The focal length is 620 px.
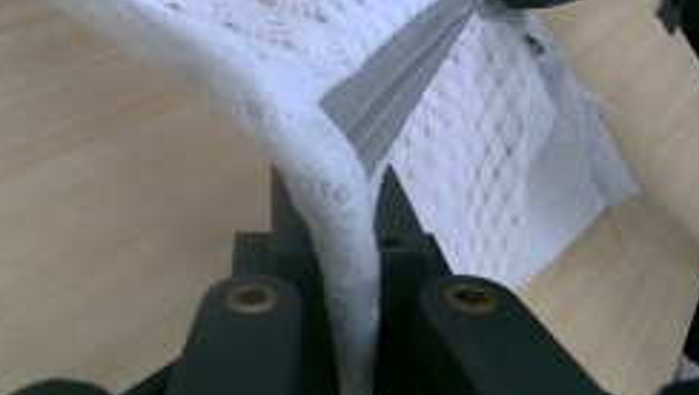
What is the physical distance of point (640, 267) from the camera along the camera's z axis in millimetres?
343

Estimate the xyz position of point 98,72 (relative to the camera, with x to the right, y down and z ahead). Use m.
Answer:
(-0.064, -0.032, 0.152)

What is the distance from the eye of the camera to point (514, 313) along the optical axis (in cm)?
7.2

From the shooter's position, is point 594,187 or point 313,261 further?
point 594,187

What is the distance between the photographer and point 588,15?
1.353ft

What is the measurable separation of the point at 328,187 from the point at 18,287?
0.081 m

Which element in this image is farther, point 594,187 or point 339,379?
point 594,187

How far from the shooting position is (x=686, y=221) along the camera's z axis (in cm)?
40.8

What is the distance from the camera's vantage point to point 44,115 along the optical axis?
5.42 inches

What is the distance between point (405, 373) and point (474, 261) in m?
0.145

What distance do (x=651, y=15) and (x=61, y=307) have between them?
0.502 metres

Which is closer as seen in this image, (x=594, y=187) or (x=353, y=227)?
(x=353, y=227)

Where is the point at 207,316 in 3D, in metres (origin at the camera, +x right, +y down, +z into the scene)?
(-0.016, 0.013, 0.069)

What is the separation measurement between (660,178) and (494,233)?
219 millimetres

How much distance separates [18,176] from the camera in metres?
0.130

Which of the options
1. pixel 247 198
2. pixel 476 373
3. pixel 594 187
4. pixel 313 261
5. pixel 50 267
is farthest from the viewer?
pixel 594 187

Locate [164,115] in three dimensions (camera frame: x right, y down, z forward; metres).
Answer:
(-0.050, -0.022, 0.162)

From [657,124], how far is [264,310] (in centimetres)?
41.9

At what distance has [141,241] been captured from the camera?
0.481ft

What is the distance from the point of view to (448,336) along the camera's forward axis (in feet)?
0.223

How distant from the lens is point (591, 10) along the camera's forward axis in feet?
1.370

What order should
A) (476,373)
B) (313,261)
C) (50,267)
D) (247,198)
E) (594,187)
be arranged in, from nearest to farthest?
(476,373) → (313,261) → (50,267) → (247,198) → (594,187)
